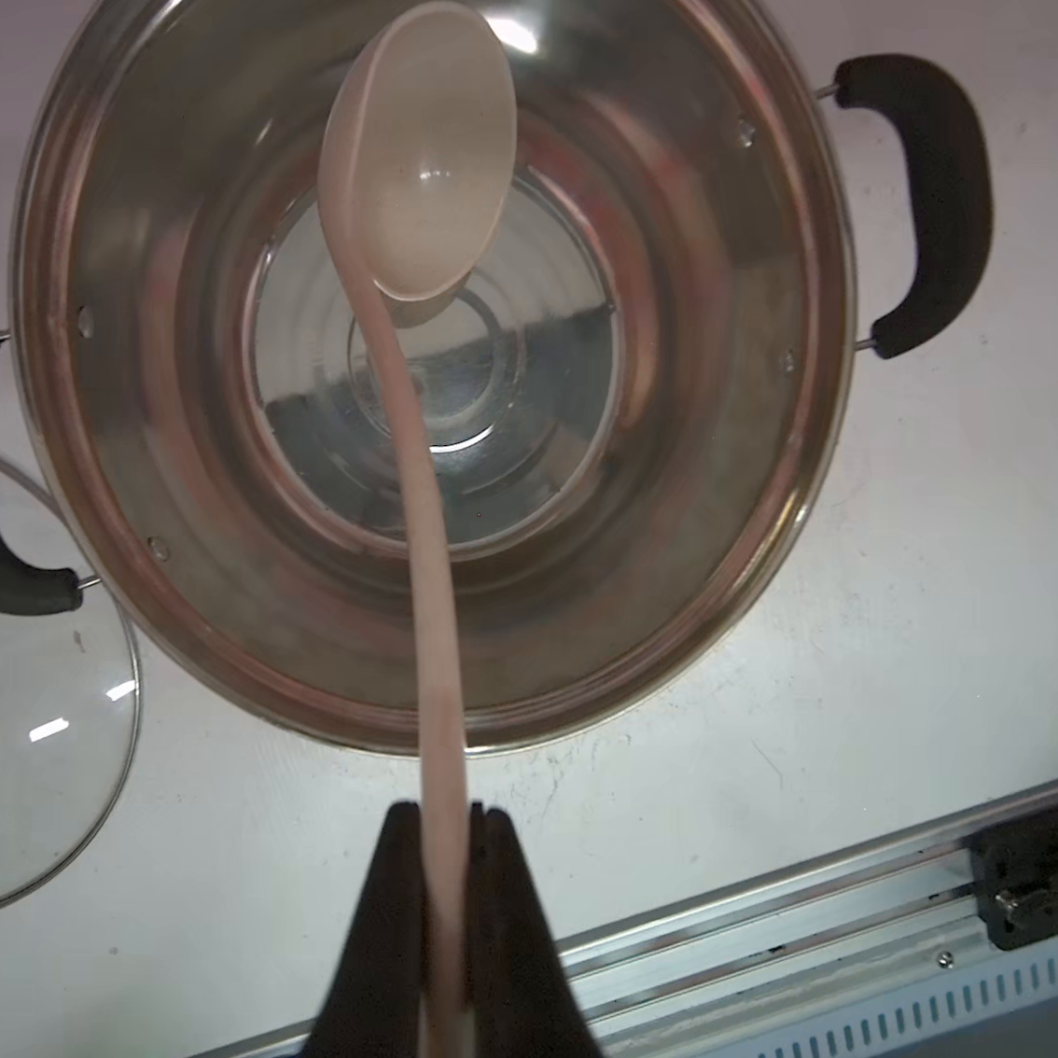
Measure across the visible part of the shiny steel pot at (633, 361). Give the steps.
Actual size ≈ 27.2 cm
Edges: (43, 110), (801, 522)
Size in pixels = √((801 - 43)² + (522 - 110)²) = 863 px
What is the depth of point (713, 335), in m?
0.27
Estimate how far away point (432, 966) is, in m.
0.07
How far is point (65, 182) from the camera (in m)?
0.19
